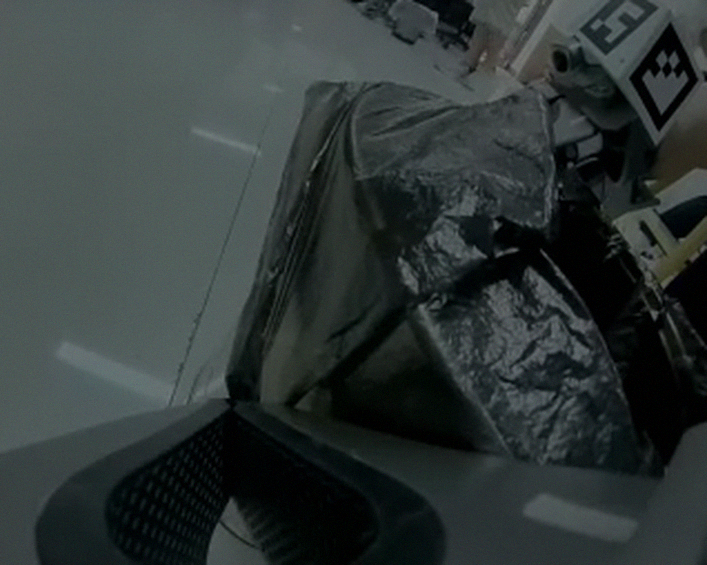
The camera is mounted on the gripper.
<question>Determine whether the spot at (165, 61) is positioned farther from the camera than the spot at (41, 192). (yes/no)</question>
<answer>Yes</answer>
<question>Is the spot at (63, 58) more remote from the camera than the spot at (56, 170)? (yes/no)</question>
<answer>Yes</answer>
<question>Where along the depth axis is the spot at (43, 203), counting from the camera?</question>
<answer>0.301 m</answer>
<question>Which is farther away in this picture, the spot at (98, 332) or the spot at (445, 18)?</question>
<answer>The spot at (445, 18)</answer>
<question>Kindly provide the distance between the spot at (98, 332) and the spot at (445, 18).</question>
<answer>4.533 m</answer>
